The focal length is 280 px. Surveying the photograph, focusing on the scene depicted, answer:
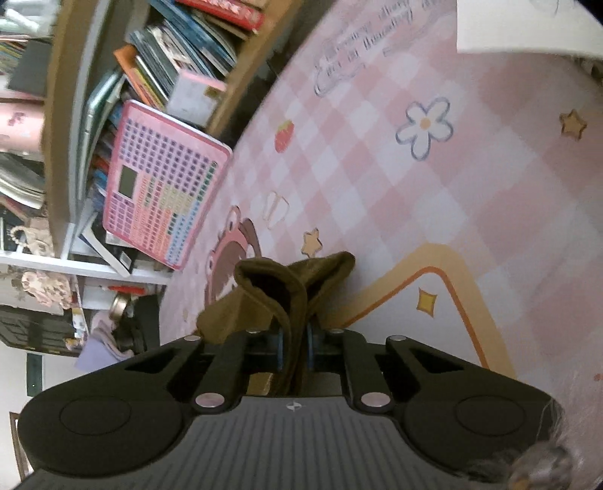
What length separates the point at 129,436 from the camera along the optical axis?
41 millimetres

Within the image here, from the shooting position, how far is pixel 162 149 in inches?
16.32

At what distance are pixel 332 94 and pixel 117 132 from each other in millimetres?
389

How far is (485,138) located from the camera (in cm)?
11.5

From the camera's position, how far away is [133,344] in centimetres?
76.7

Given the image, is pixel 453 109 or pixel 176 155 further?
pixel 176 155

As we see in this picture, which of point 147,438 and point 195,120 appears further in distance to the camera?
point 195,120

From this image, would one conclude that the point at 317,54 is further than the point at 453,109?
Yes

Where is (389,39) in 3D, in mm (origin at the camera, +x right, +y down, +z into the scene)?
(81, -175, 173)

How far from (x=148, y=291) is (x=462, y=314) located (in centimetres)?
96.8

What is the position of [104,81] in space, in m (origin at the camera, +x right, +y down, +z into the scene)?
(-0.310, -0.282, 0.325)

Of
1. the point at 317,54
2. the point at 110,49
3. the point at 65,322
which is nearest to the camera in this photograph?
the point at 317,54

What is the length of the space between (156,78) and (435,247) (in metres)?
0.467

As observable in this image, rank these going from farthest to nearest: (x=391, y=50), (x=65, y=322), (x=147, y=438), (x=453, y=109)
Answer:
(x=65, y=322) → (x=391, y=50) → (x=453, y=109) → (x=147, y=438)

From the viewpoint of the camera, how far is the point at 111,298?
3.158 ft

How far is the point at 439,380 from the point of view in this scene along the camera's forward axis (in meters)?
0.061

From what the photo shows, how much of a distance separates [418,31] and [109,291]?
1.220 m

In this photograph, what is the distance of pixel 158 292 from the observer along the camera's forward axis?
34.83 inches

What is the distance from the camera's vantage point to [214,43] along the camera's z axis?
33.9cm

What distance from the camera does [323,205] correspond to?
8.82 inches

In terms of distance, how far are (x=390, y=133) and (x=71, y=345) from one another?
263.2cm

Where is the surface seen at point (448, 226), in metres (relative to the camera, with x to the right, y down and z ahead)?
(0.083, -0.013, 0.133)

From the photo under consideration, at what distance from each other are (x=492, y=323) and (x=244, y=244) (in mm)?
282
